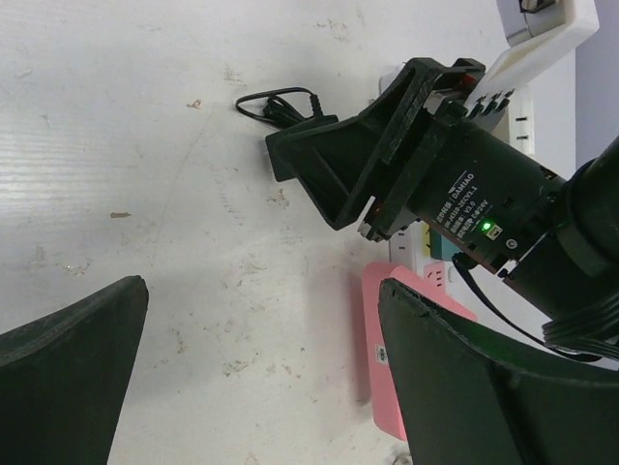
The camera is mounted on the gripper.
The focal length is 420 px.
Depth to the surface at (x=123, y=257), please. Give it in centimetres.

25.7 cm

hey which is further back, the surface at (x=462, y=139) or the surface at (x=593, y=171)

the surface at (x=462, y=139)

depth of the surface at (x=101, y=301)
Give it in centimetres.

11.0 cm

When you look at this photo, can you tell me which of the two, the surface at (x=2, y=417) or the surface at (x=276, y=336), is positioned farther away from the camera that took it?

the surface at (x=276, y=336)

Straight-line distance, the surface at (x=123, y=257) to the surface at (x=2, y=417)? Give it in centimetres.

20.1 cm

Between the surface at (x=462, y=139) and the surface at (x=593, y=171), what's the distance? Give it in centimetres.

6.0 cm

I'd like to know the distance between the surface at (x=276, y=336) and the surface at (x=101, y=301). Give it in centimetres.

23.6 cm

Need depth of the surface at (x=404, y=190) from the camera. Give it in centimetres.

21.8 cm

